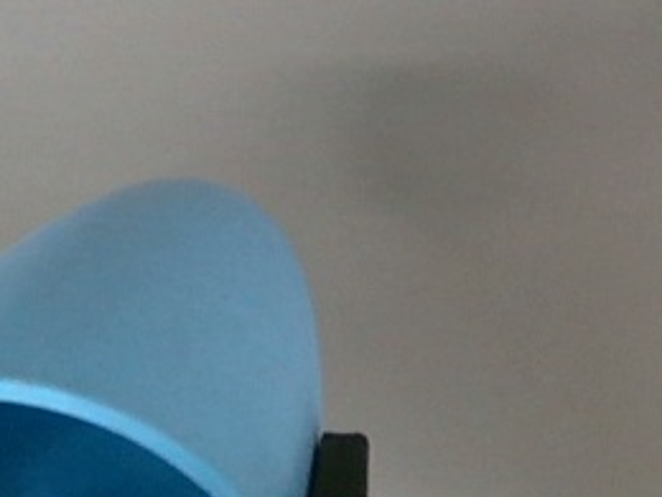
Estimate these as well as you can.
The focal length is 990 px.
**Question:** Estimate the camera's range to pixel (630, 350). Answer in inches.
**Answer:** around 15.3 in

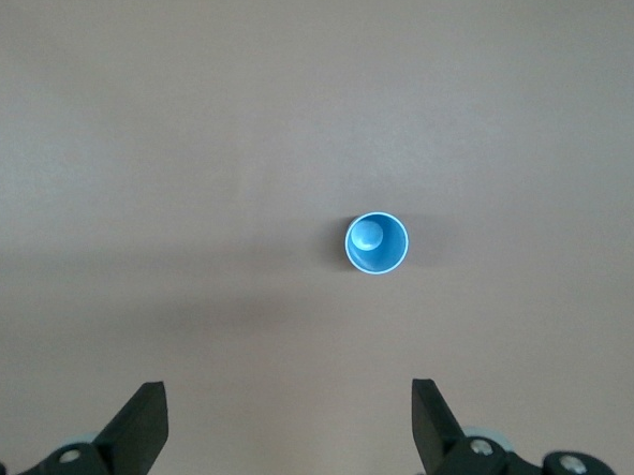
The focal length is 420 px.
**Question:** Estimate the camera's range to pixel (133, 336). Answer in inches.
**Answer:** around 25.4 in

